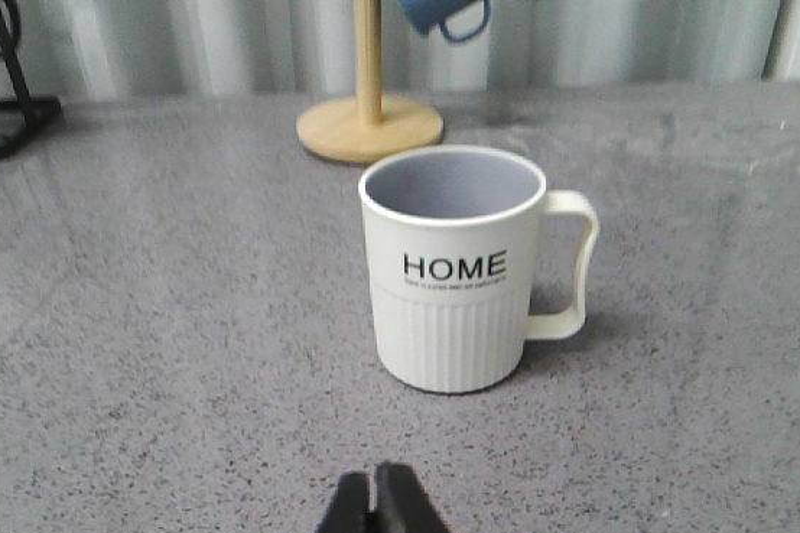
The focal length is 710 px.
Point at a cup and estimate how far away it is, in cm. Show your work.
Location: (468, 191)
Endpoints: (471, 146), (498, 380)
Span in the image = sqrt((498 - 471)^2 + (380 - 146)^2) = 236 px
Physical span: about 11.5 cm
Distance = focal length * physical span / span in the image = 710 * 11.5 / 236 = 34.6 cm
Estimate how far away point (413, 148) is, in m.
0.575
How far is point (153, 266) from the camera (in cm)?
46.0
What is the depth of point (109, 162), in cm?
60.4
